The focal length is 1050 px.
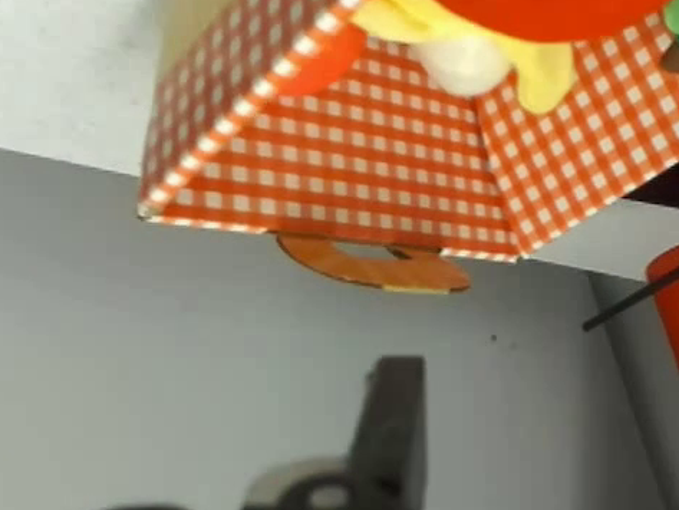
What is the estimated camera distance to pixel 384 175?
1.350 ft

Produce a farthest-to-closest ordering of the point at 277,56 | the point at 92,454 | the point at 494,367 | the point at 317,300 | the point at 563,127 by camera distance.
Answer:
1. the point at 494,367
2. the point at 317,300
3. the point at 92,454
4. the point at 563,127
5. the point at 277,56

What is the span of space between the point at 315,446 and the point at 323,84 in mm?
321

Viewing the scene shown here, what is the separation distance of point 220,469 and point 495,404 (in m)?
0.252

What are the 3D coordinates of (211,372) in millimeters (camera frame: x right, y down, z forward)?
(-70, 67, 616)

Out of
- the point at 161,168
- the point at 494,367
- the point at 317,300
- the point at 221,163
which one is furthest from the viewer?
the point at 494,367

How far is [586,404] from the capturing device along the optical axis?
84.6 cm

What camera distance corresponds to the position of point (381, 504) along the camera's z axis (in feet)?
0.380

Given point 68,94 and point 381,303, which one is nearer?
point 68,94

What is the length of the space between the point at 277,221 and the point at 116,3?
106 millimetres

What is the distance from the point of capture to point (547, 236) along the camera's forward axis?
1.411 ft

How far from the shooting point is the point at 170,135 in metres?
0.338

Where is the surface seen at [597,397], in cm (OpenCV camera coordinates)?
(21.7, 12.0, 86.3)

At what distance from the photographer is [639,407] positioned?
88.6cm

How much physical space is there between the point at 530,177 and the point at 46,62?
196 mm

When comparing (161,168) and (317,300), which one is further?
(317,300)

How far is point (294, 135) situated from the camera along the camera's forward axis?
390mm

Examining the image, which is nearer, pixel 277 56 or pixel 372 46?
pixel 277 56

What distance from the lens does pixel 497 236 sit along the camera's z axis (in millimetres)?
440

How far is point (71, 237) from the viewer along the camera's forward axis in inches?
23.14

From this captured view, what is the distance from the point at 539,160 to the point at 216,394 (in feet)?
0.872

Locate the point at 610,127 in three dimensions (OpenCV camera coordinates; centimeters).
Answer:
(10.6, -5.0, 40.1)

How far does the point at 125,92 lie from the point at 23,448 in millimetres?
185
